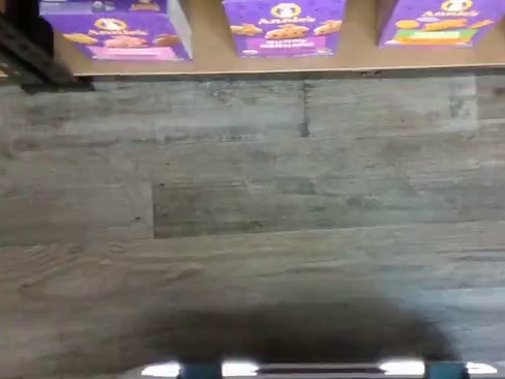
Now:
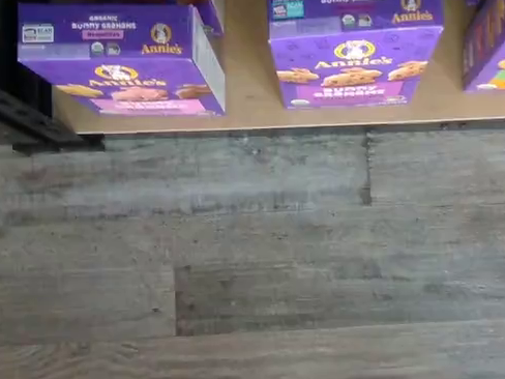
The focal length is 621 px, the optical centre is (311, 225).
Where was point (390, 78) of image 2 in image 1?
[316, 33]
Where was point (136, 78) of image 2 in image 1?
[124, 28]
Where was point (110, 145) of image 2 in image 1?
[98, 86]
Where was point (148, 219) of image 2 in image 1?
[130, 146]
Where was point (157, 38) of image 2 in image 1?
out of view
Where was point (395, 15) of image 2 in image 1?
out of view
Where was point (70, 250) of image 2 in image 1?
[67, 170]
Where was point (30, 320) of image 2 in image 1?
[36, 225]
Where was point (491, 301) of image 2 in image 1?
[398, 211]
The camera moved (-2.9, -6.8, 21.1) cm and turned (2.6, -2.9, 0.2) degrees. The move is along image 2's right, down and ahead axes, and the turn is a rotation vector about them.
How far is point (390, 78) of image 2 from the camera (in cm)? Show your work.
Match in image 1: (316, 33)
Lens distortion: small
With the camera's turn undone = (316, 33) rotated by (-2.6, 2.9, -0.2) degrees = (347, 63)
Parallax in x = 347 - 390 = -43 px
Pixels from centre = 347 - 311 = 36 px
Depth = (focal length * move right - pixels from centre * move ahead) / parallax = (621 * (-2.9) - 36 * 21.1) / (-43) = (-1800.9 - 759.6) / (-43) = -2560.5 / (-43) = 59.5 cm
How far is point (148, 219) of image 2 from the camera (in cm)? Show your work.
Match in image 1: (130, 146)
Lens distortion: small
With the camera's turn undone = (130, 146) rotated by (-2.6, 2.9, -0.2) degrees = (164, 176)
Parallax in y = 176 - 219 = -43 px
Pixels from centre = 176 - 225 = -49 px
Depth = (focal length * move down - pixels from centre * move ahead) / parallax = (621 * (-6.8) - (-49) * 21.1) / (-43) = (-4222.8 - (-1033.9)) / (-43) = -3188.9 / (-43) = 74.2 cm
